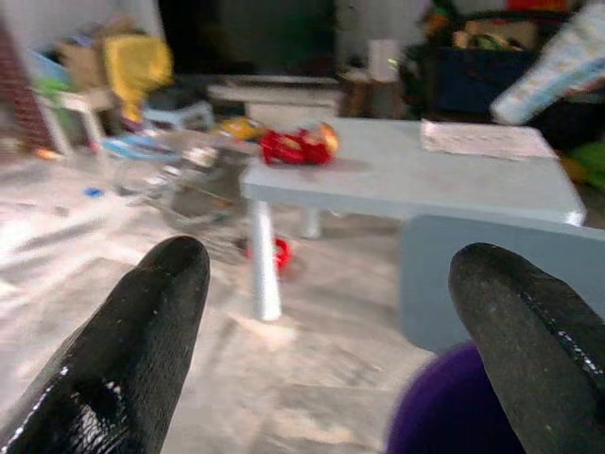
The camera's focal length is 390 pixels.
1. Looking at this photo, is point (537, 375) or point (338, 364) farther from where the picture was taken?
point (338, 364)
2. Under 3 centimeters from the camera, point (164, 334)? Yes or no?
no
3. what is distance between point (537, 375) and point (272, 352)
103.2 centimeters
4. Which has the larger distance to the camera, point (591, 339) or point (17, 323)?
point (17, 323)
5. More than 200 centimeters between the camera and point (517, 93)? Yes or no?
no
